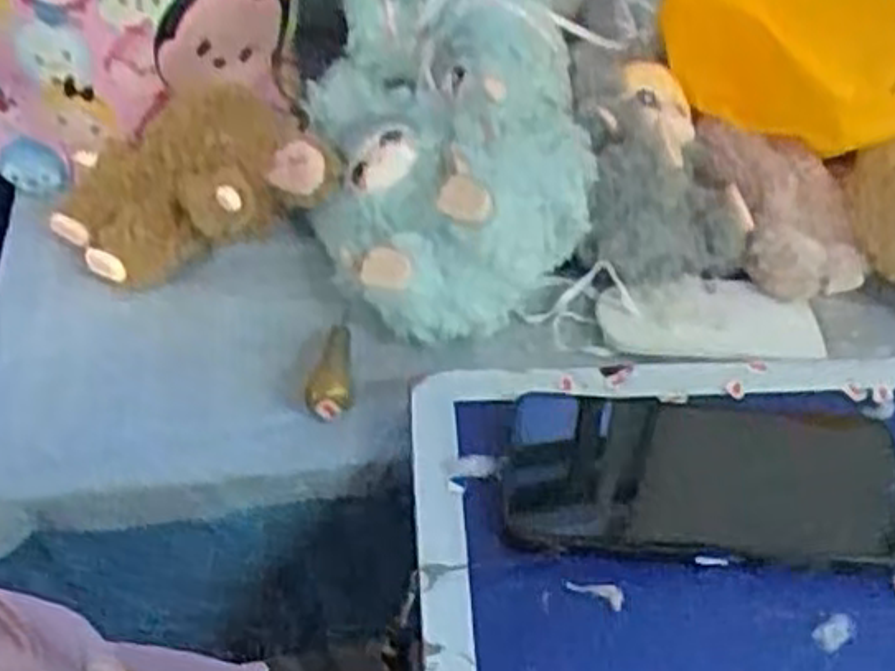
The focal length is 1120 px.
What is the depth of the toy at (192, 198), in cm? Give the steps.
Edges: (90, 272), (289, 112)
Actual size ≈ 12.9 cm
Size in the image = √((289 − 90)² + (272 − 112)²) = 255 px
Depth = focal length × actual size / size in the image = 1120 × 12.9 / 255 = 56.7 cm
